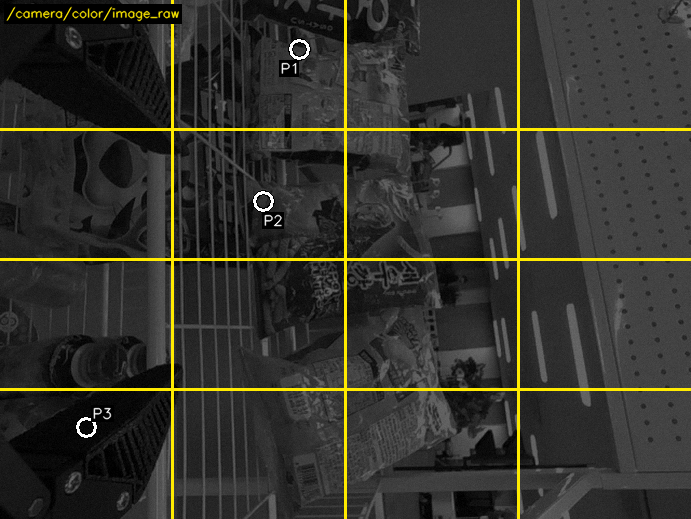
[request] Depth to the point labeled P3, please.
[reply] The depth is 11.2 cm.
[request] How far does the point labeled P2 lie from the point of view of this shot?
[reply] Maybe 45.1 cm.
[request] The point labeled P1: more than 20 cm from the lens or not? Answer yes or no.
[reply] yes
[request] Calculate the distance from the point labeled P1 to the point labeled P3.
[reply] roughly 45.8 cm
